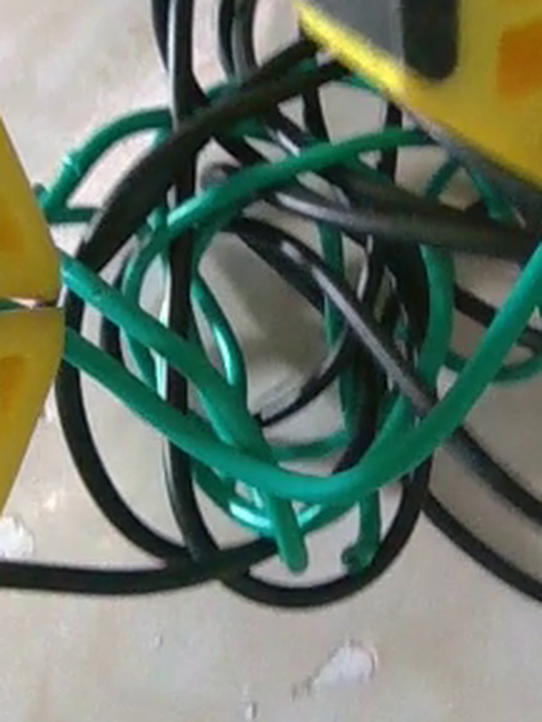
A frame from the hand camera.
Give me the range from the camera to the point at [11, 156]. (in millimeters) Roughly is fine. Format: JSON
{"answer_mm": 81}

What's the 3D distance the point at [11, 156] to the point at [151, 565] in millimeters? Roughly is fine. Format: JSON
{"answer_mm": 86}

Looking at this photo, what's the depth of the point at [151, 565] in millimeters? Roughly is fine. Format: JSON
{"answer_mm": 153}

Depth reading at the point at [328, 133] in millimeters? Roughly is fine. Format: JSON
{"answer_mm": 154}

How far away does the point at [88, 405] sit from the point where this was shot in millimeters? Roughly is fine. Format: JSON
{"answer_mm": 160}

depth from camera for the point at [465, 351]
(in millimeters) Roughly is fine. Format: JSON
{"answer_mm": 153}

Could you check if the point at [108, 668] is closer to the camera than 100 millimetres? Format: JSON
{"answer": false}

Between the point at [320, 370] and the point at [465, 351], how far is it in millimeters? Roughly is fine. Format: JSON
{"answer_mm": 24}

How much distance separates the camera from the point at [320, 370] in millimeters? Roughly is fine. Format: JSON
{"answer_mm": 148}

